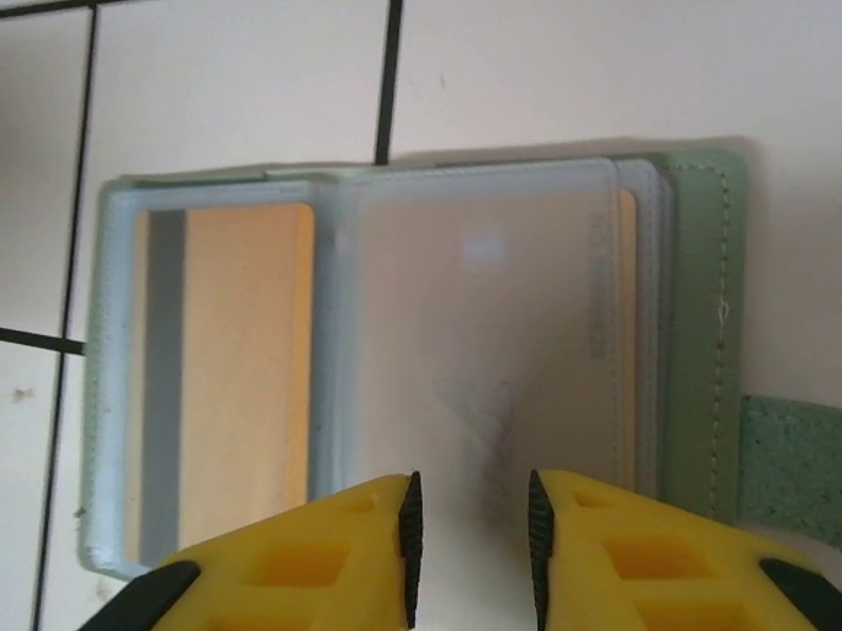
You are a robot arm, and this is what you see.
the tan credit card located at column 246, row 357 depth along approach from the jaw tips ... 4.0 cm
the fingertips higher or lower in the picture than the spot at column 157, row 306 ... Lower
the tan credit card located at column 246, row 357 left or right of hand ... Left
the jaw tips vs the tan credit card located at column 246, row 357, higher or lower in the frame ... Lower
